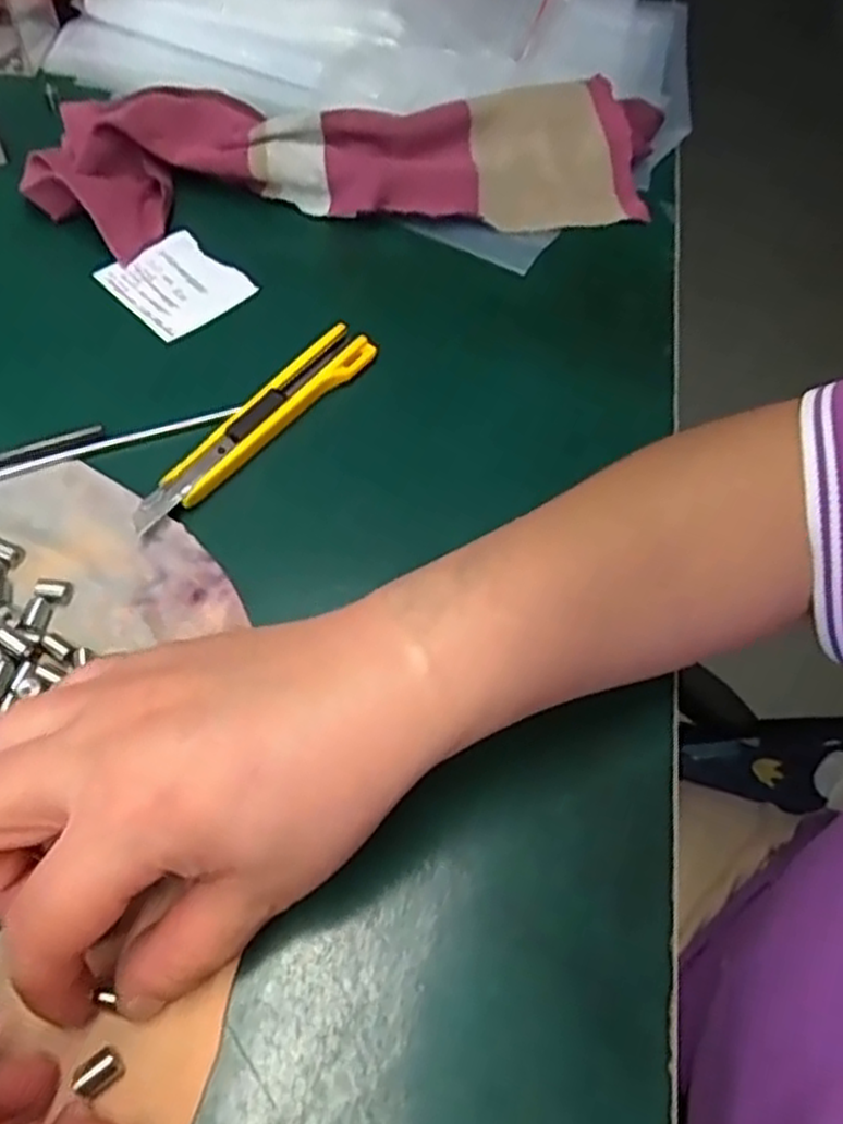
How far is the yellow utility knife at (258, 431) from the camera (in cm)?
34.3
